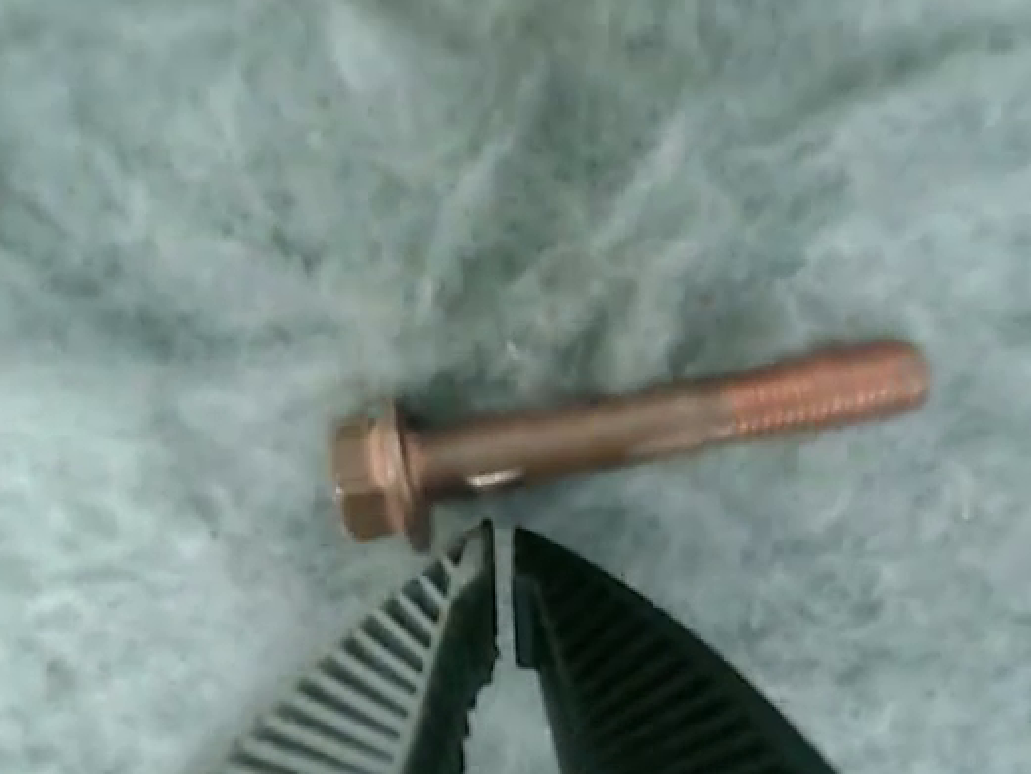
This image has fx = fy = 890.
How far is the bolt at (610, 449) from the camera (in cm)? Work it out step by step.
Real size ≈ 7.3 cm
Opposite edges: (332, 484), (896, 415)
Apparent size = √((896 - 332)² + (484 - 415)²) = 568 px
Distance from the camera = focal length × real size / apparent size = 890 × 7.3 / 568 = 11.4 cm
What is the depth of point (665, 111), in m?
0.10
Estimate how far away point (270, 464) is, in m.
0.12
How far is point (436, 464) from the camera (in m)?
0.11
